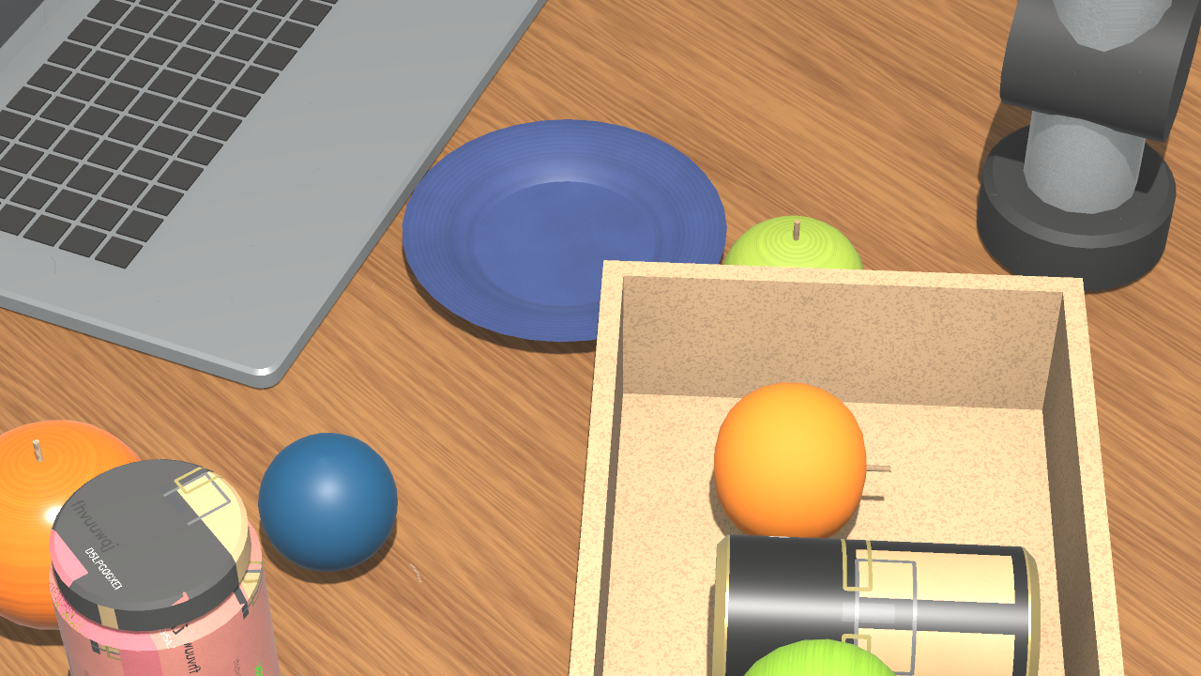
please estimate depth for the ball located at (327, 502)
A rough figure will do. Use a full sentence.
From where the picture was taken, the ball located at (327, 502) is about 102cm away.
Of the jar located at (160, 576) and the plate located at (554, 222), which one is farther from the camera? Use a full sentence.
Comparing how far the plate located at (554, 222) and the jar located at (160, 576) are from the camera, the farther is the plate.
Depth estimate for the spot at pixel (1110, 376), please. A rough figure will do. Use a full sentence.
In this image, the depth of the spot at pixel (1110, 376) is roughly 113cm.
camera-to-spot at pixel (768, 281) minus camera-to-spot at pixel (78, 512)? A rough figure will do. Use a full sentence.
Relative to the camera, the spot at pixel (768, 281) is deeper than the spot at pixel (78, 512) by 18cm.
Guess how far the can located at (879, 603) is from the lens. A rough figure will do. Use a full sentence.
The distance from the camera to the can located at (879, 603) comes out to 96cm.
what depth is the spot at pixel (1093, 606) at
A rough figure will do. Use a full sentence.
Seen from the camera, the spot at pixel (1093, 606) lies at a depth of 95cm.
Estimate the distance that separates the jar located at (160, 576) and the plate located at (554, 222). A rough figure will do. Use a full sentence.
The jar located at (160, 576) and the plate located at (554, 222) are 38cm apart.
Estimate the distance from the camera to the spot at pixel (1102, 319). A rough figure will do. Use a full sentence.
From where the picture was taken, the spot at pixel (1102, 319) is about 116cm away.
